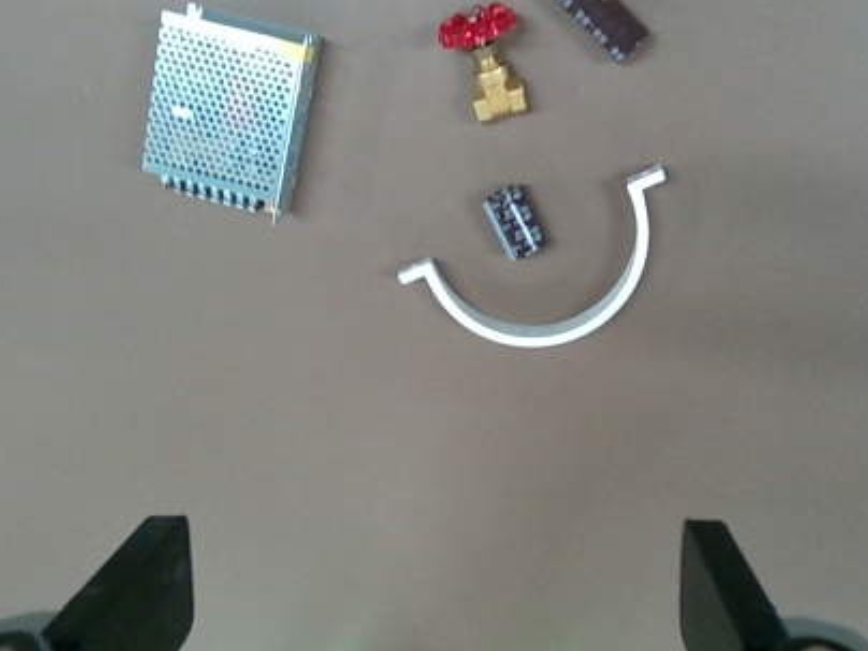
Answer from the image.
Question: What's the approach distance from the fingertips to the white bracket located at x=521, y=336? A rough figure will do. Tell me briefly.
Answer: 0.44m along the approach axis.

Question: How big is the sideways gap from the hand to the white bracket located at x=521, y=336, and which way? A rough figure will do. Tell me briefly.
Answer: Estimate: 0.03m to the right.

